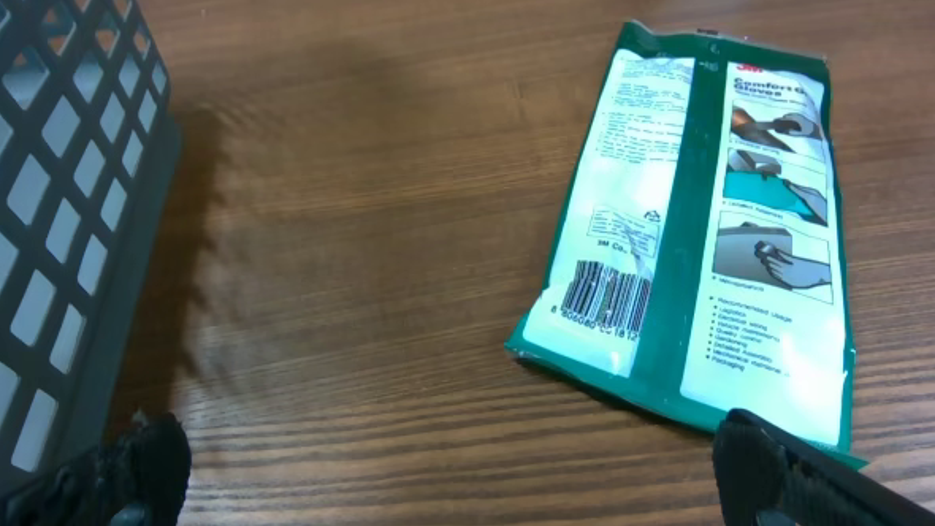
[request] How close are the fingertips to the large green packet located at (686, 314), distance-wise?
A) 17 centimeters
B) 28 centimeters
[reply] A
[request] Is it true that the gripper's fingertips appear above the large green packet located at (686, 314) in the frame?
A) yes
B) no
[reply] B
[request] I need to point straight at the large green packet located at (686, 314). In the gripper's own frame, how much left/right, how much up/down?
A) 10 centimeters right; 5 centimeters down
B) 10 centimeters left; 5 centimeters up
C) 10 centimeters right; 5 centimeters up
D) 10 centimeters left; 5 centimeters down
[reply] A
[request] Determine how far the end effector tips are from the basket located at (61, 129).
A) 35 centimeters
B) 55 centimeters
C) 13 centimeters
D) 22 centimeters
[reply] D
